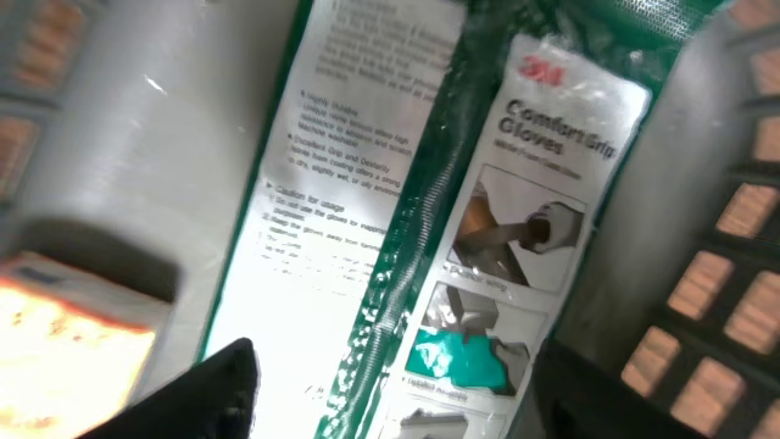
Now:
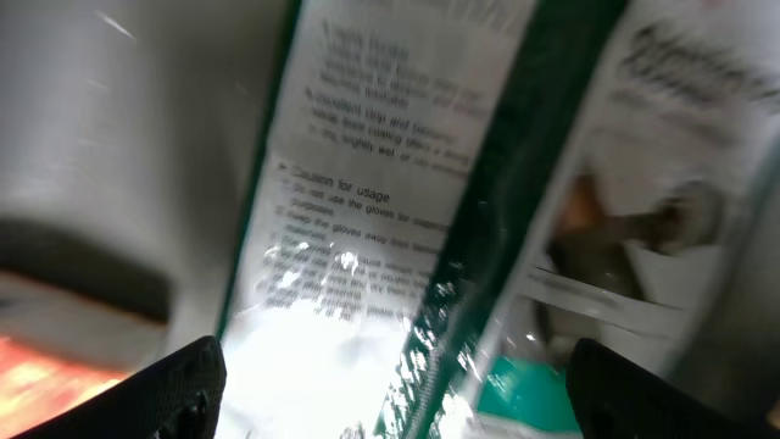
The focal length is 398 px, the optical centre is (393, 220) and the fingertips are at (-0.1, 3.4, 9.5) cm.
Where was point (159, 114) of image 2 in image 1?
[181, 147]
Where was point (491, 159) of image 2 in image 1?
[415, 183]
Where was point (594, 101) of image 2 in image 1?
[483, 146]
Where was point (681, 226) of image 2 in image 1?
[549, 232]
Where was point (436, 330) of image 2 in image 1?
[378, 308]
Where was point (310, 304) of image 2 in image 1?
[284, 287]
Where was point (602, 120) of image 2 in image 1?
[489, 158]
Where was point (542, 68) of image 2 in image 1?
[450, 124]
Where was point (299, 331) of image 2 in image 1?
[275, 307]
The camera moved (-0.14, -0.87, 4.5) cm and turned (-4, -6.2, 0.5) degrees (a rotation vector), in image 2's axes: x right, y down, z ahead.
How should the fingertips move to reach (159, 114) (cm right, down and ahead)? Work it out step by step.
Same point in image 1: (181, 147)
Lens distortion: small
Corrected for the turn = (181, 147) rotated by (4, 6.2, -0.5) degrees = (230, 124)
Shift in x = 230 - 159 = 71 px
Pixels from centre = 230 - 393 = -163 px
Depth = (focal length × move right - pixels from centre × move ahead) / shift = (398 × (-0.14) - (-163) × 4.5) / 71 = (-55.72 - (-733.5)) / 71 = 677.78 / 71 = 9.5 cm
Right of the camera = (x - centre x) × depth / focal length = (159 - 393) × 9.5 / 398 = -5.6 cm
Down from the camera = (y - centre y) × depth / focal length = (114 - 220) × 9.5 / 398 = -2.5 cm
Offset = (right, down, depth) - fingertips = (-5.6, -2.5, 9.5) - (-0.1, 3.4, 9.5) = (-5.5, -5.9, 0.0) cm
If I closed now, would that point be between the fingertips? no
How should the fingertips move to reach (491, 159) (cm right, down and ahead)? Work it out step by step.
Same point in image 1: (415, 183)
Lens distortion: small
Corrected for the turn = (415, 183) rotated by (4, 6.2, -0.5) degrees = (459, 154)
Shift in x = 459 - 491 = -32 px
Pixels from centre = 459 - 393 = 66 px
Depth = (focal length × move right - pixels from centre × move ahead) / shift = (398 × (-0.14) - 66 × 4.5) / (-32) = (-55.72 - 297) / (-32) = -352.72 / (-32) = 11.0 cm
Right of the camera = (x - centre x) × depth / focal length = (491 - 393) × 11.0 / 398 = 2.7 cm
Down from the camera = (y - centre y) × depth / focal length = (159 - 220) × 11.0 / 398 = -1.7 cm
Offset = (right, down, depth) - fingertips = (2.7, -1.7, 11.0) - (-0.1, 3.4, 9.5) = (2.8, -5.1, 1.5) cm
If I closed now, would that point be between the fingertips? no
